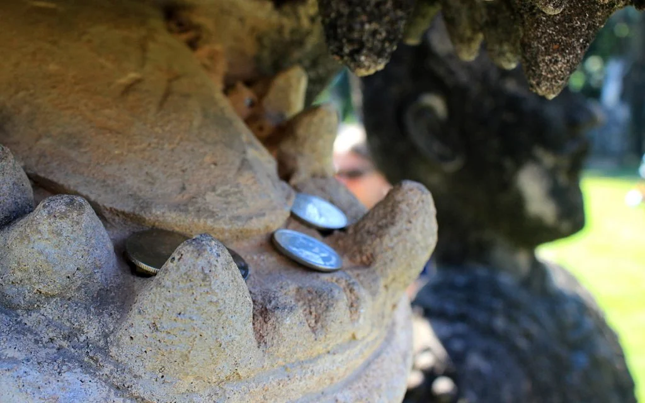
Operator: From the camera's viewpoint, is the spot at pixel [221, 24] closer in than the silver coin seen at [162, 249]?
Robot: Nope
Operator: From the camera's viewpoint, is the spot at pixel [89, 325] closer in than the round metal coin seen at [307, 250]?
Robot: Yep
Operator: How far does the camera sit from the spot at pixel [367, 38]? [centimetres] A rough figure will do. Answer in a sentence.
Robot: The spot at pixel [367, 38] sits 29cm from the camera.
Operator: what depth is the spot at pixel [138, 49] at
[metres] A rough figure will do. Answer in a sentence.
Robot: The depth of the spot at pixel [138, 49] is 0.31m.
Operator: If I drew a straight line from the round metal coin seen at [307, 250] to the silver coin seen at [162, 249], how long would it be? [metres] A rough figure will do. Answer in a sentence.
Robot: The distance separating the round metal coin seen at [307, 250] and the silver coin seen at [162, 249] is roughly 0.04m.
